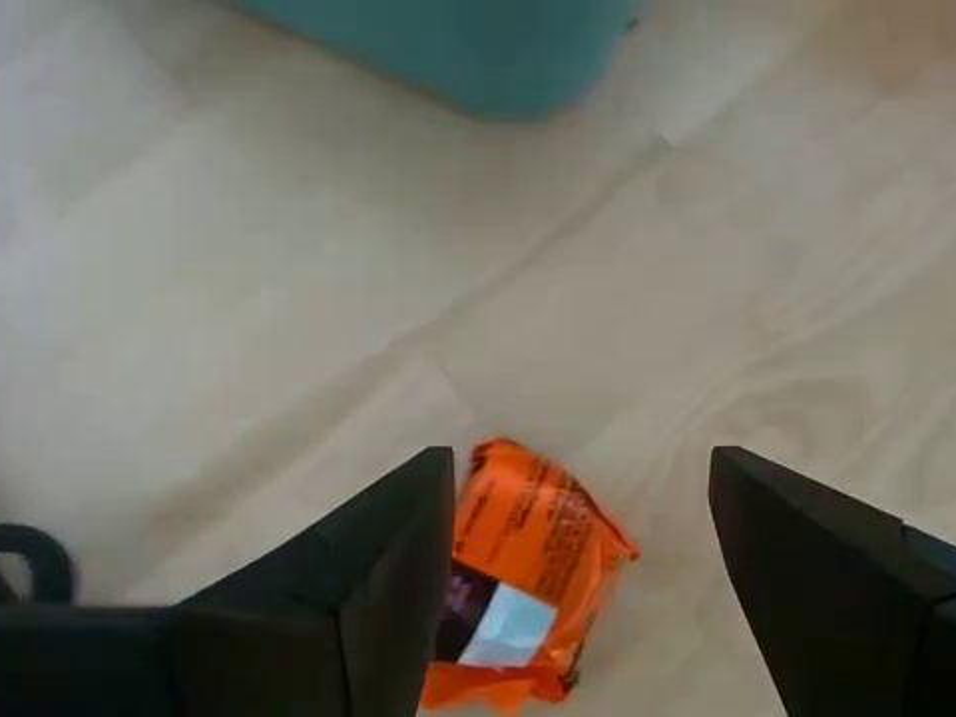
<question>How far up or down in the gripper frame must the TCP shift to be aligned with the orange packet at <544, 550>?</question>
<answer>down 0.04m</answer>
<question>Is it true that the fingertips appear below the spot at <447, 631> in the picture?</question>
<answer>no</answer>
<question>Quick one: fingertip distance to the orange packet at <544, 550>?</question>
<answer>0.05m</answer>
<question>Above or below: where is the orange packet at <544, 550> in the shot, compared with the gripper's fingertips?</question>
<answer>below</answer>
